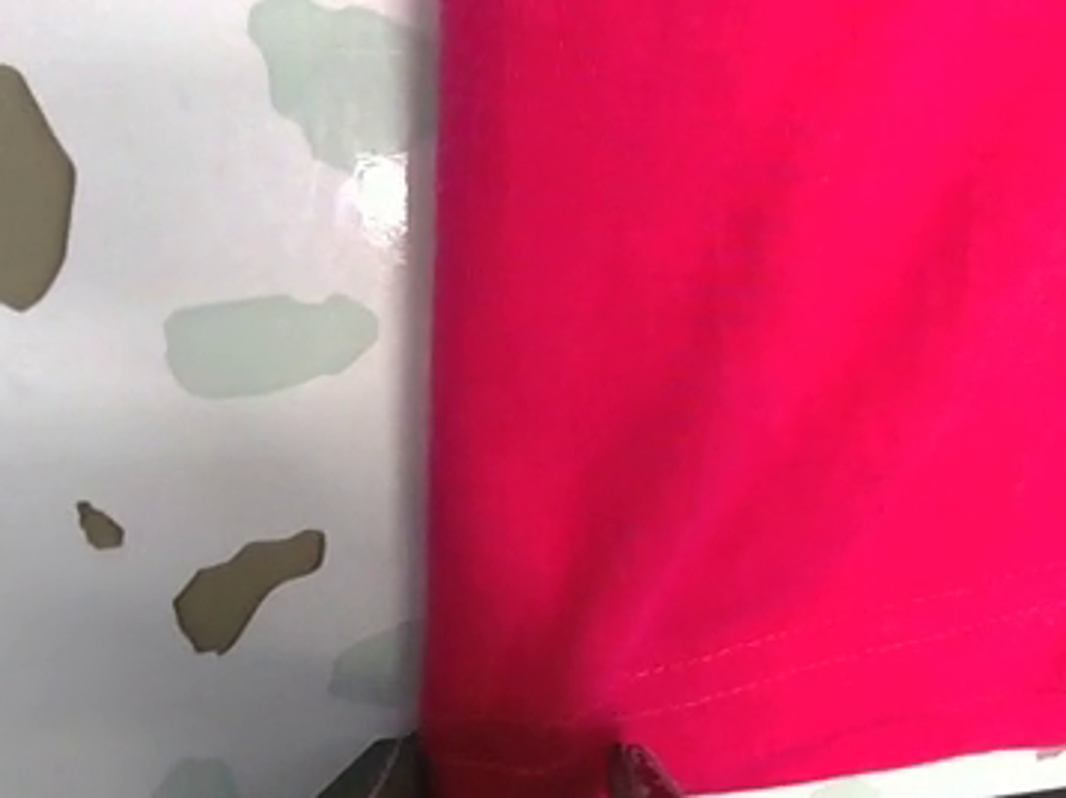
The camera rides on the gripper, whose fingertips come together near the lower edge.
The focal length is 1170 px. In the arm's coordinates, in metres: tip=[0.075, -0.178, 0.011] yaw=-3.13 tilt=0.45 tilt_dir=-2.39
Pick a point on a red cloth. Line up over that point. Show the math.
Red cloth: pixel (975, 251)
Where the gripper would land: (503, 756)
Gap right in the image ≈ 0.061 m
Gap up in the image ≈ 0.060 m
Image right, in the arm's axes = (cos(yaw), sin(yaw)) = (cos(-3.13), sin(-3.13)) = (-1.000, -0.012)
Image up, in the arm's axes = (-sin(yaw), cos(yaw)) = (0.012, -1.000)
Move = gap right · image right + gap up · image up = 0.061 · (-1.000, -0.012) + 0.060 · (0.012, -1.000) = (-0.060, -0.061) m
New position = tip + move = (0.075, -0.178) + (-0.060, -0.061) = (0.015, -0.239) m
Distance to move = √((-0.060)² + (-0.061)²) = 0.086 m
Already lined up (within 0.02 m)? 0.086 ≥ 0.02, so no
